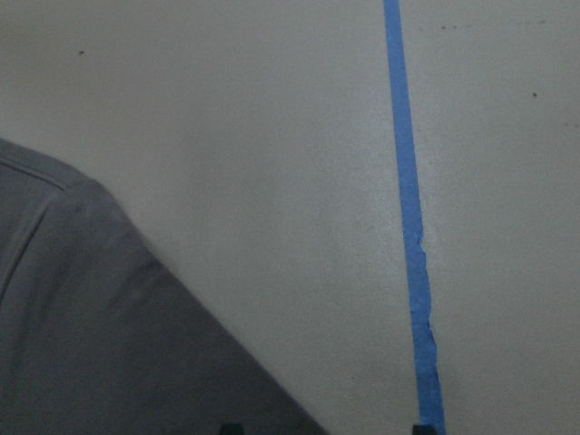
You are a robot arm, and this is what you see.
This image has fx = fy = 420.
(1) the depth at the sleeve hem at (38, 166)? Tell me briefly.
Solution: 25.6 cm.
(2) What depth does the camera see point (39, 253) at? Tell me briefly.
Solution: It's 22.9 cm away.
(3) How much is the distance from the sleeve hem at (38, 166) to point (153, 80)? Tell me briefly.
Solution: Roughly 9.0 cm.
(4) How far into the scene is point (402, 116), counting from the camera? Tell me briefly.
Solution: Somewhere near 24.5 cm.
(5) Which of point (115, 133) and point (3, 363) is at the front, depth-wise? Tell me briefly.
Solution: Point (3, 363), I think.
